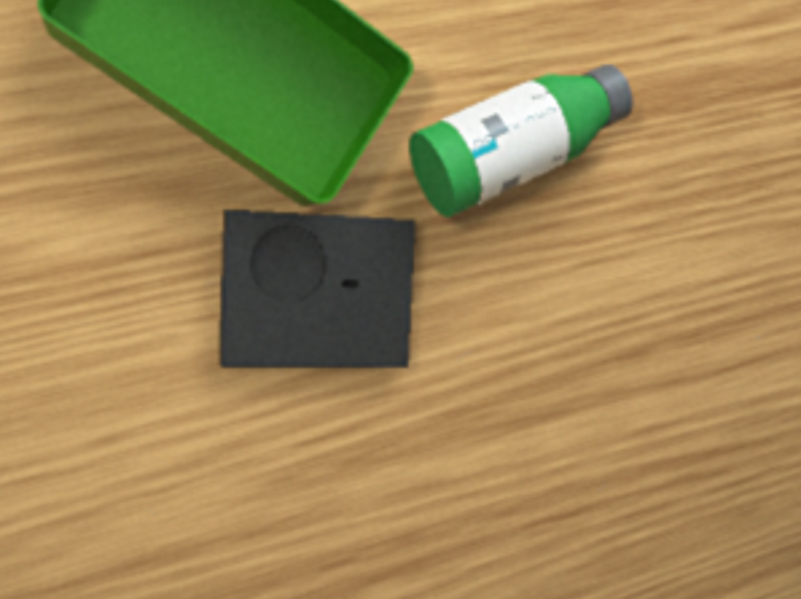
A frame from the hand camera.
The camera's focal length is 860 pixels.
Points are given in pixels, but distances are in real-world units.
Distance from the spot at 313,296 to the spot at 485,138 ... 111 millimeters
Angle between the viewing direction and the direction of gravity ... 18 degrees
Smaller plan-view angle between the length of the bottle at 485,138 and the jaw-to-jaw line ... 24 degrees
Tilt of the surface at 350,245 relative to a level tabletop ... 0 degrees
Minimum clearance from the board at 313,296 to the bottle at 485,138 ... 13 millimeters
